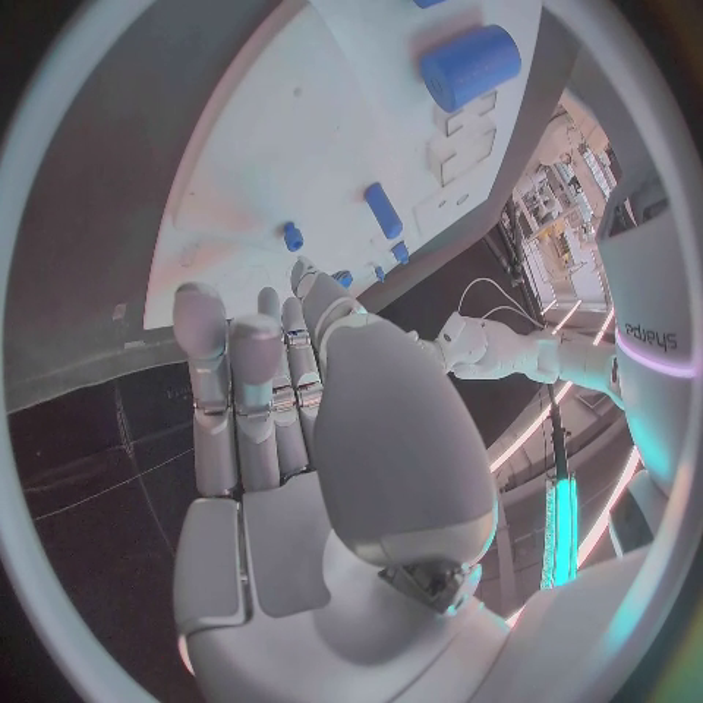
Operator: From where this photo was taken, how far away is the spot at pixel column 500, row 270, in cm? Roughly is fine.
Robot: 64 centimeters.
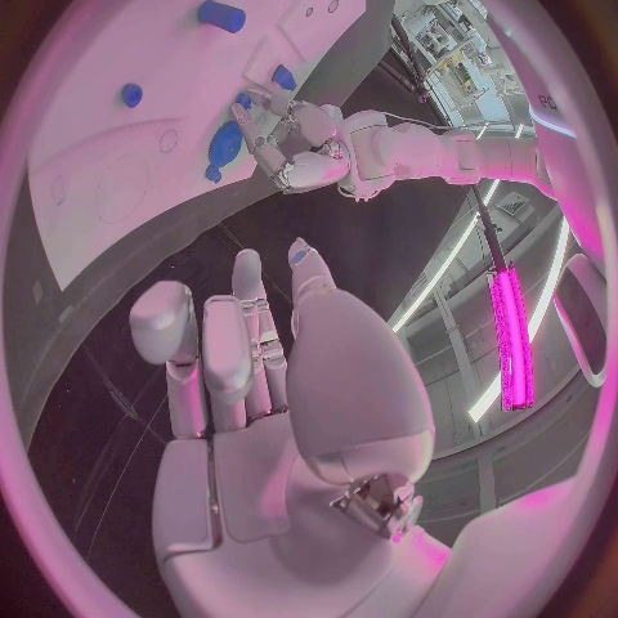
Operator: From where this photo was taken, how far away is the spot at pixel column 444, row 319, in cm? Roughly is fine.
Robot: 215 centimeters.
